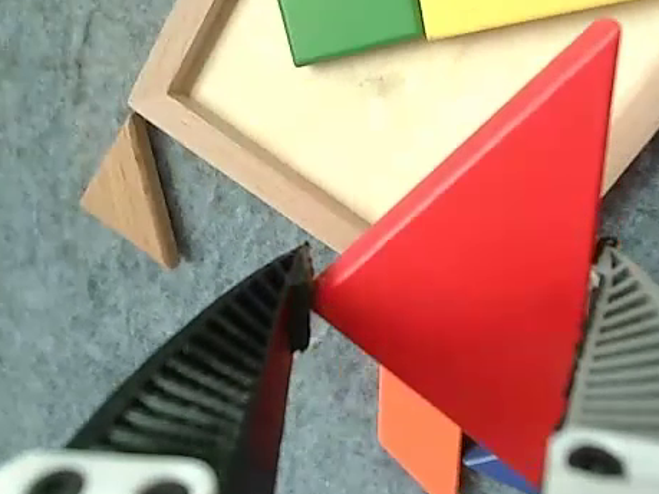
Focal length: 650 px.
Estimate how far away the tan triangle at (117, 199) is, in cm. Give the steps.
Physical size ≈ 2.4 cm
Opposite edges: (85, 208), (162, 188)
Apparent size = √((162 − 85)² + (208 − 188)²) = 80 px
Depth = focal length × physical size / apparent size = 650 × 2.4 / 80 = 19.5 cm
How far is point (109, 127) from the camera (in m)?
0.20
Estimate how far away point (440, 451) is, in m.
0.19
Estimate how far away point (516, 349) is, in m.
0.12
